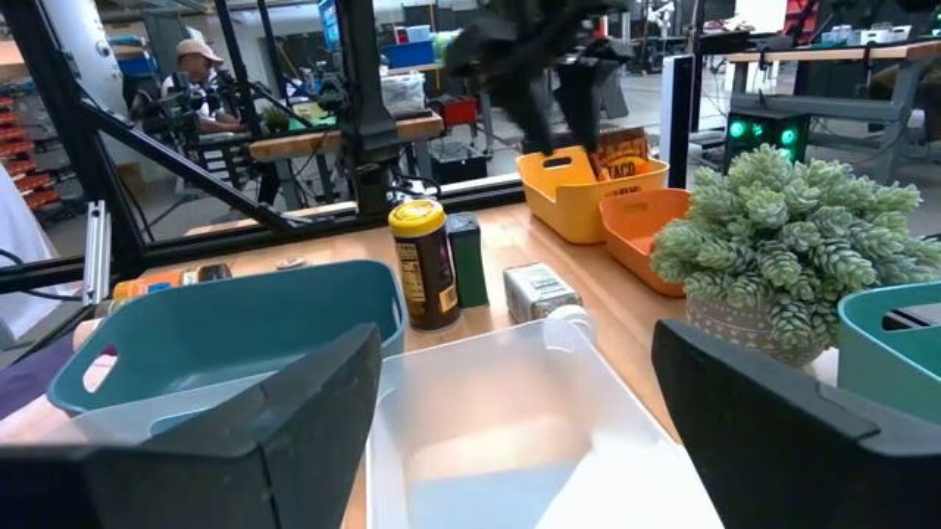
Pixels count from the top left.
I need to move sideways to line up with the spiky green plant, and the move is 6.7 inches to the right.
In the left-right direction, the dark jar is displaced from the claw by 2.2 inches to the left.
The approach depth from the fingertips to the spiky green plant is about 6.6 inches.
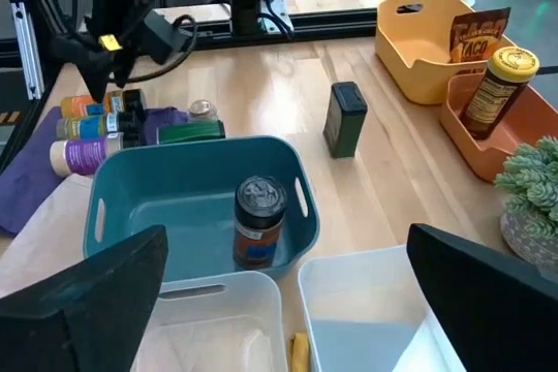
I need to move sideways to line up with the black box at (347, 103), and the move is 4.0 inches to the right.
The approach depth from the fingertips to the black box is about 12.6 inches.
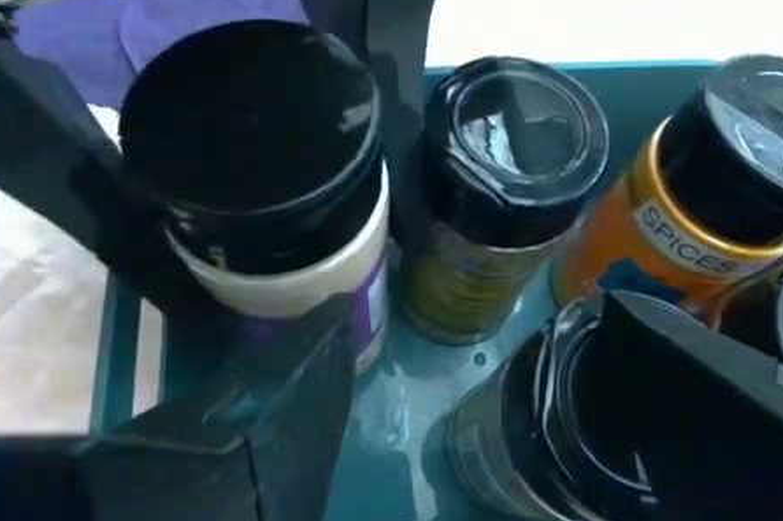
I need to move sideways to line up with the slim olive-filled black-capped bottle at (499, 195), and the move is 0.2 inches to the right.
The approach depth from the fingertips to the orange jar at (727, 195) is about 1.3 inches.
